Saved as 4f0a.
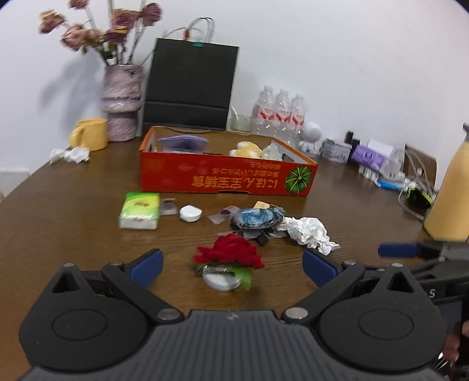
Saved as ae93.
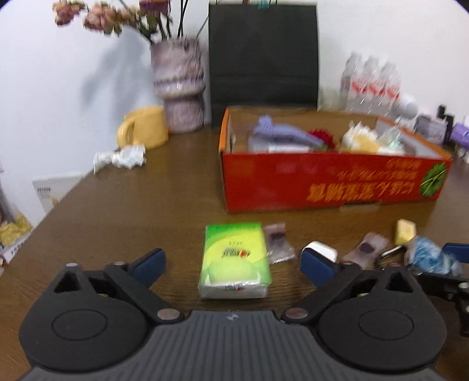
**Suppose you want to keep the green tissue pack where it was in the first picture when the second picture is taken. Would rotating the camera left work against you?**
yes

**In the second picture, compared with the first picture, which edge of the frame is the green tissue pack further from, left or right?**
left

